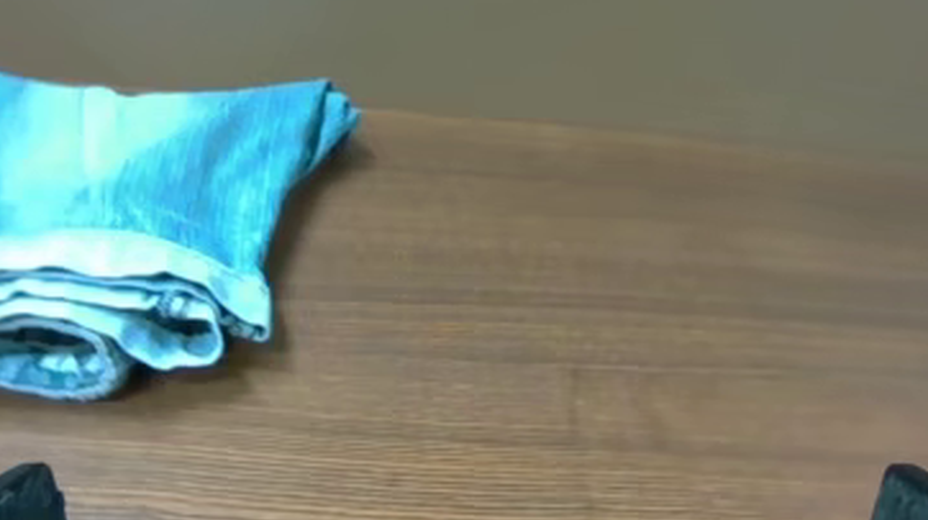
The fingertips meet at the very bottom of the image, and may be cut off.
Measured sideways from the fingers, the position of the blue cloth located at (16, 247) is 183 millimetres to the left.
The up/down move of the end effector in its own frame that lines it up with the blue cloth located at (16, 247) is 86 millimetres down.
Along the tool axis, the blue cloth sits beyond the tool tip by 219 millimetres.
